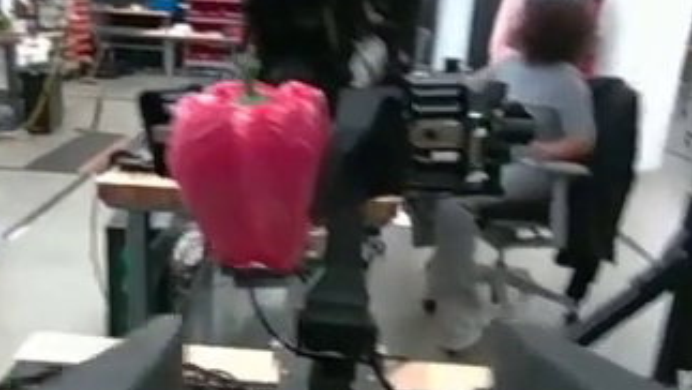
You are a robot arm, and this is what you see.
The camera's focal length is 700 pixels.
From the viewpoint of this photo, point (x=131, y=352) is 0.09 m away.
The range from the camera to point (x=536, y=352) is 0.09 m.
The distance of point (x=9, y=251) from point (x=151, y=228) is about 1.90 m.
